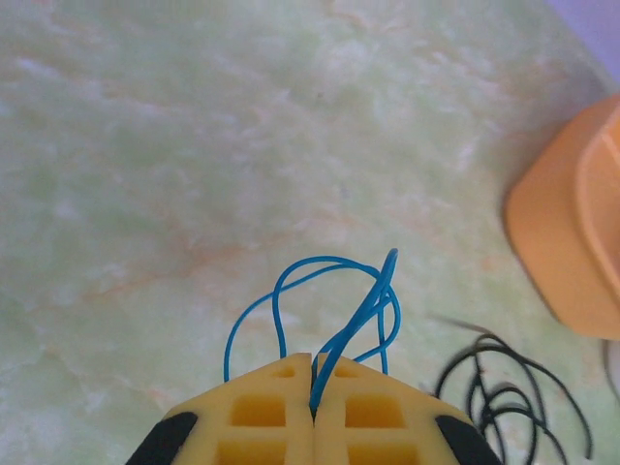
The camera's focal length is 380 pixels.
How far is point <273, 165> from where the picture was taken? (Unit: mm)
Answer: 216 mm.
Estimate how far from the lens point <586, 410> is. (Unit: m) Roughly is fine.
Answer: 0.31 m.
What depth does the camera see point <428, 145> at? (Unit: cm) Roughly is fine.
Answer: 28 cm.
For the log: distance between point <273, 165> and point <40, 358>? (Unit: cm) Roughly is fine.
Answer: 14 cm.
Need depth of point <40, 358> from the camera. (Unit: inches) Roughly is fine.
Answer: 6 in.
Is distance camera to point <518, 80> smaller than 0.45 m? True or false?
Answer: True.
